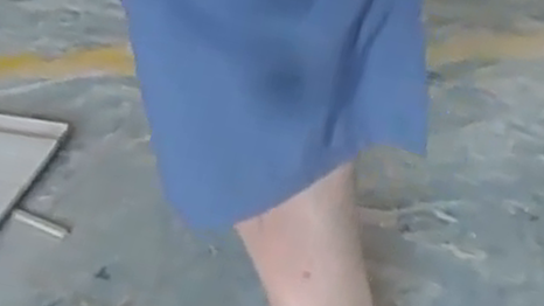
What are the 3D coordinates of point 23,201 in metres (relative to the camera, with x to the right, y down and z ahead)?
(-0.272, 0.053, 0.955)

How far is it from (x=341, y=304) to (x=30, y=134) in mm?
559

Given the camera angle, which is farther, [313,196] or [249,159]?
[313,196]

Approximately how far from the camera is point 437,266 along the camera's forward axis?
87.9cm

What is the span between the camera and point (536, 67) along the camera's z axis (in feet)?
4.15

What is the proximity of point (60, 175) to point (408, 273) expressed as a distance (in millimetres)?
415

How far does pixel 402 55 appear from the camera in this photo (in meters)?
0.51

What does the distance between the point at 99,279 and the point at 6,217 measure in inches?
5.73

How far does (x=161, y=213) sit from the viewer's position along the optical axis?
0.93 meters

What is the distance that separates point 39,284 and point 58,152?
223 millimetres

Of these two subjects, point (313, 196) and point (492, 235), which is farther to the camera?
point (492, 235)

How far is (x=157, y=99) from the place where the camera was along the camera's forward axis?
1.502ft

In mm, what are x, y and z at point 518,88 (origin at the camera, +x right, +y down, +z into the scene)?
(342, -90, 1194)

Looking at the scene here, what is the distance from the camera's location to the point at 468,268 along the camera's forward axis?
874 millimetres

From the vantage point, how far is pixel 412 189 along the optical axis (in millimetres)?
987

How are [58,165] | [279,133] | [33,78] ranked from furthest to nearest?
1. [33,78]
2. [58,165]
3. [279,133]

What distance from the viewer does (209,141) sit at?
46.9 centimetres

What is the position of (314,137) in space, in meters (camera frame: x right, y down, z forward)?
(0.025, -0.009, 0.499)

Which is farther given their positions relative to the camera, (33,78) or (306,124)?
(33,78)

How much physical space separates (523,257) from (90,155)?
0.51 m

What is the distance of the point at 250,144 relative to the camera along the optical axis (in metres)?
0.48

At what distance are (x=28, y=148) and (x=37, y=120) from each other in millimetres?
73

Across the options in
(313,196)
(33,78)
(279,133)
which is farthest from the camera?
(33,78)
